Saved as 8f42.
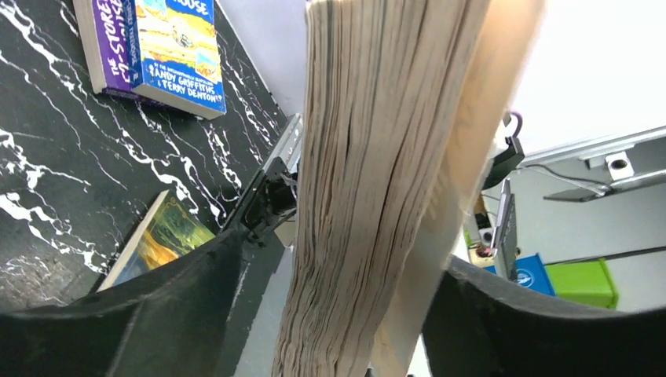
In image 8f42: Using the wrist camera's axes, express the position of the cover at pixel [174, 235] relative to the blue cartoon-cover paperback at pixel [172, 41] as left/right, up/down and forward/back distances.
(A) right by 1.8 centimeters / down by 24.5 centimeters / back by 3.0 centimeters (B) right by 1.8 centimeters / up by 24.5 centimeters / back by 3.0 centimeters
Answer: A
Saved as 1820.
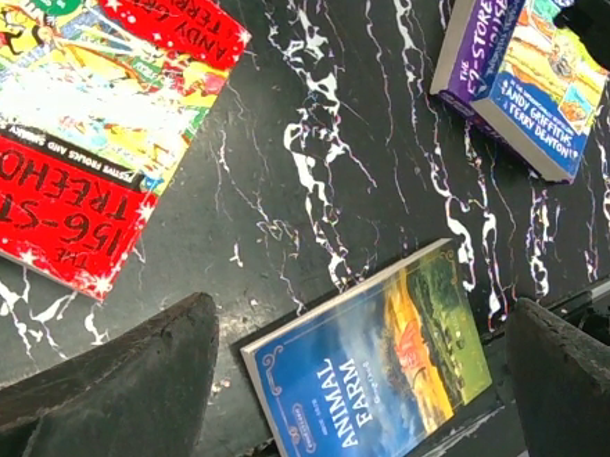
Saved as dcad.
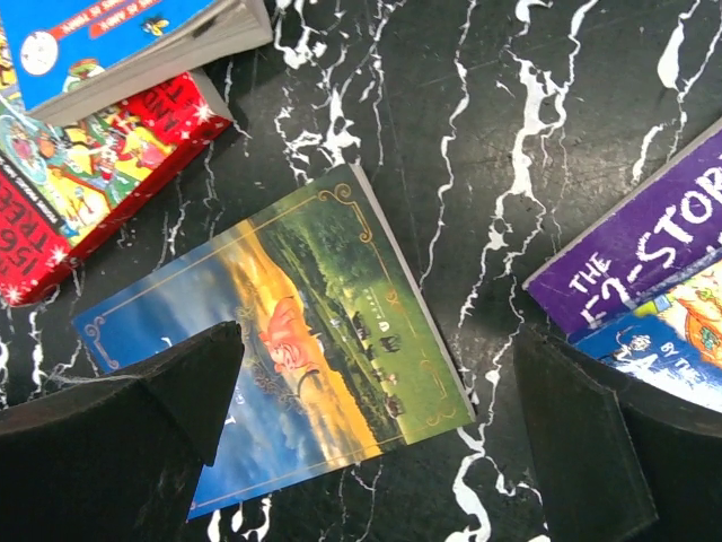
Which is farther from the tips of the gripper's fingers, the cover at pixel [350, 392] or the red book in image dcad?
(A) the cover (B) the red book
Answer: B
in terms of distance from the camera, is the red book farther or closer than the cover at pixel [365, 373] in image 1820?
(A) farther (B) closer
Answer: B
